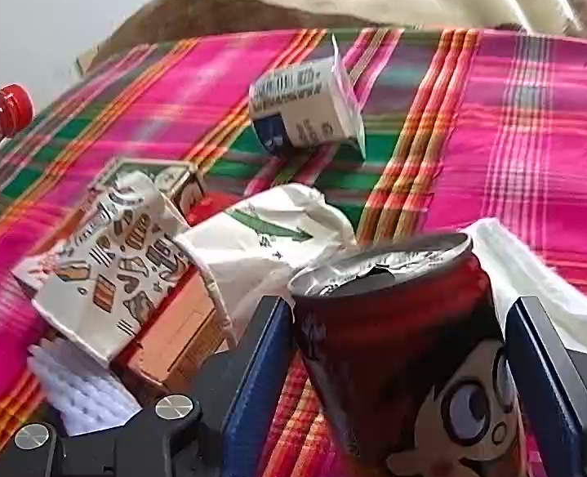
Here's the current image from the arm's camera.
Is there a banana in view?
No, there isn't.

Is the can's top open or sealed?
The can's top has been opened.

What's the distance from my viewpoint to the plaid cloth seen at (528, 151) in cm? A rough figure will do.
26 centimetres.

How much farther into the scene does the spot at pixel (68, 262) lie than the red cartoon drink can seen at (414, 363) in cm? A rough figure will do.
10 centimetres.

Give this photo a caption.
A gripper reaches around a cartoon-printed item among crumpled packaging on bright plaid fabric.

